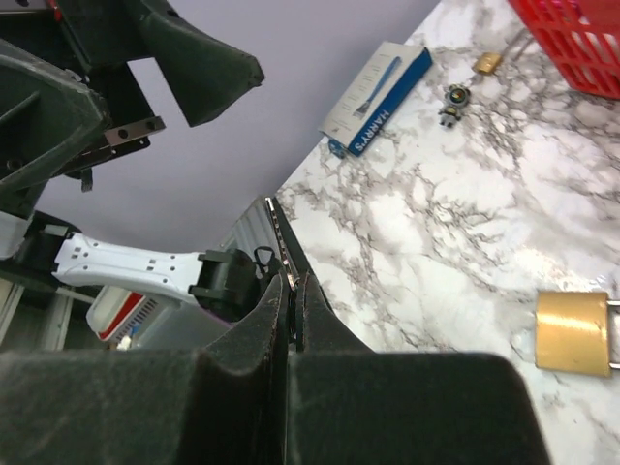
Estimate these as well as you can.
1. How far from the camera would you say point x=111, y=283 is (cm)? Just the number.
52.1
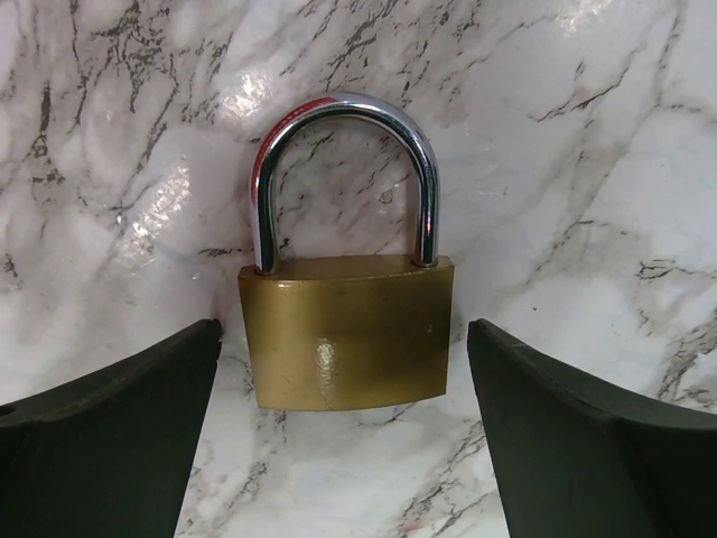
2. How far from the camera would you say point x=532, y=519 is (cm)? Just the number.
9.6
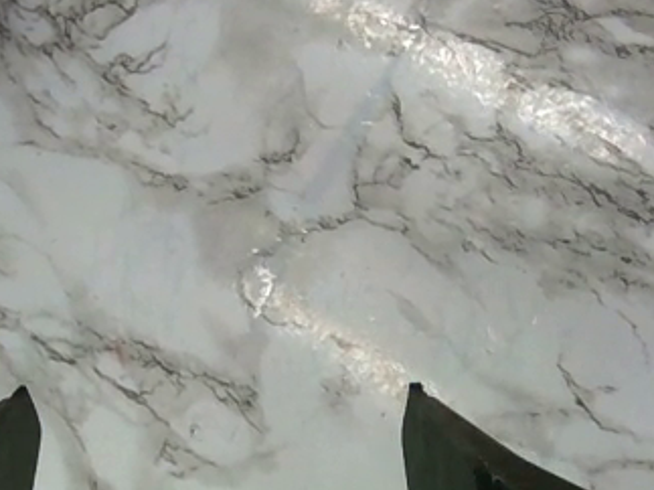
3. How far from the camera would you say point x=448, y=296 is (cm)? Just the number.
29.0
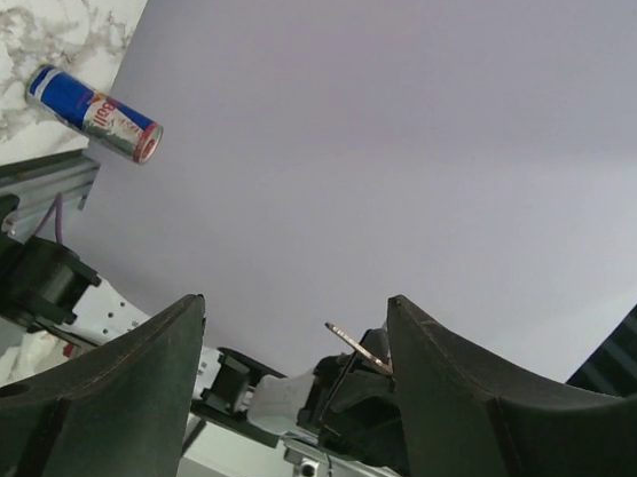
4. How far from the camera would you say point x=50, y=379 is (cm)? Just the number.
7.6
